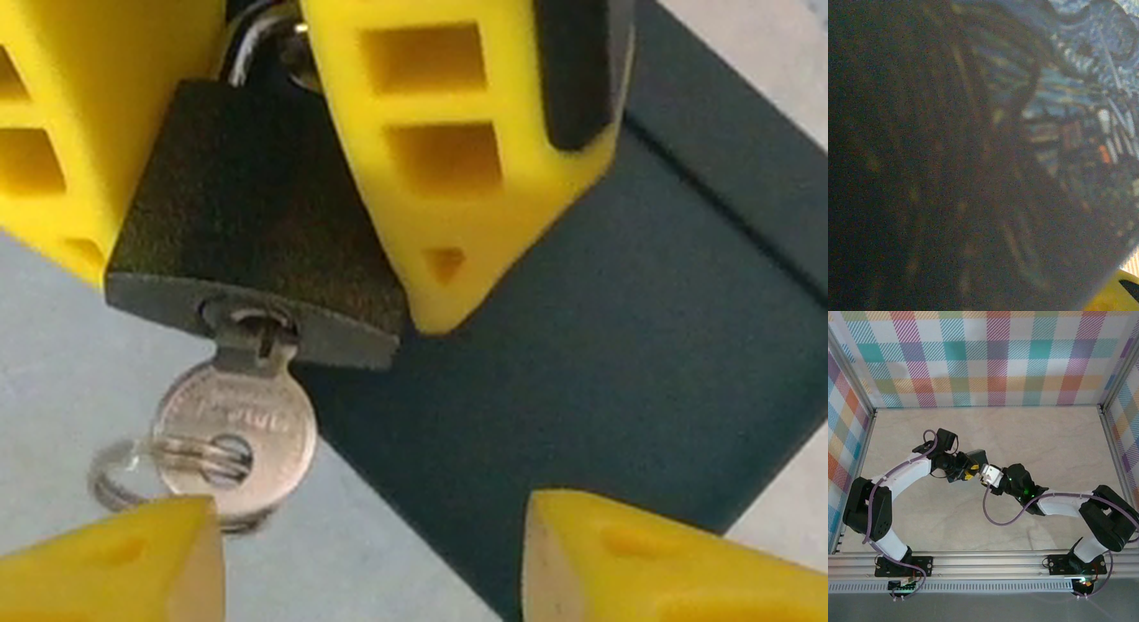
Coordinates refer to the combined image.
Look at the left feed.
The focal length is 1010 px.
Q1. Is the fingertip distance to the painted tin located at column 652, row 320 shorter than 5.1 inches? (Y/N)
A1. Y

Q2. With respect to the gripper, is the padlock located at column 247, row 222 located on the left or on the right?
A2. left

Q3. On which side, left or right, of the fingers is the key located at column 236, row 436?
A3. left

